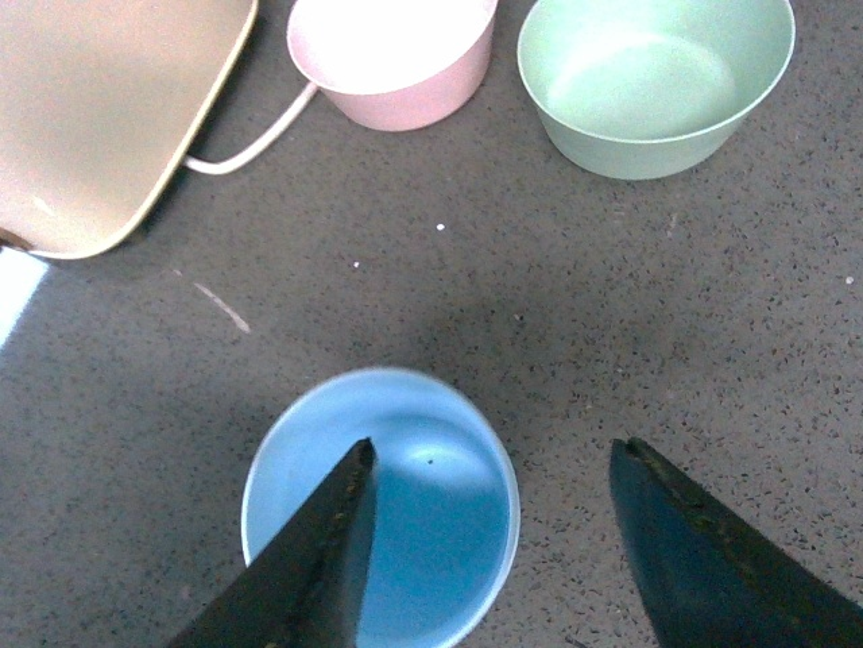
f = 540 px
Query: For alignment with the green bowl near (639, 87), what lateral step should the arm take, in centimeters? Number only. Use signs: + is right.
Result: 9.9
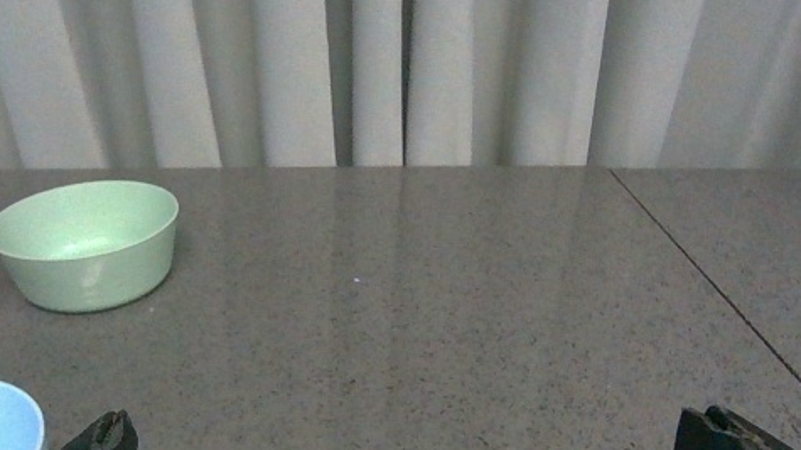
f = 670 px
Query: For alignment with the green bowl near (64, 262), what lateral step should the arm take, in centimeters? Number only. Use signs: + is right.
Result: -16.0
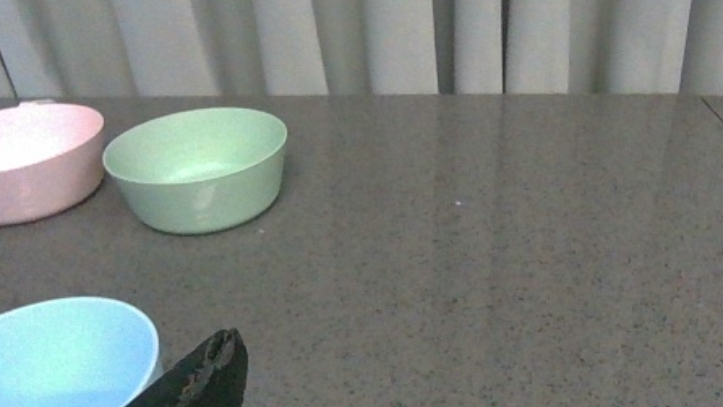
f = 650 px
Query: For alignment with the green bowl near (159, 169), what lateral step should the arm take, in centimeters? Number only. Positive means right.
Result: -20.7
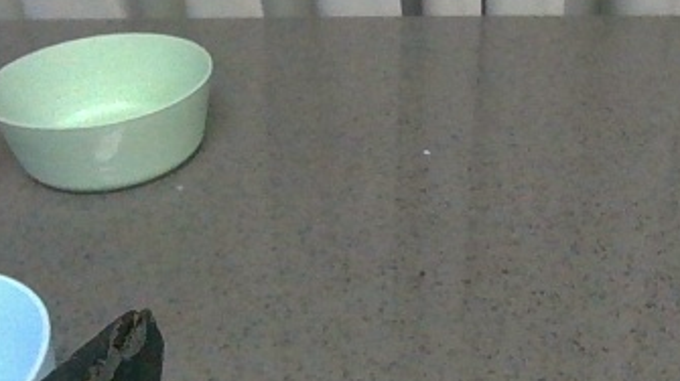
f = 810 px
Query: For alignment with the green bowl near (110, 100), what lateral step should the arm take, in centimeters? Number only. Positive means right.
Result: -18.2
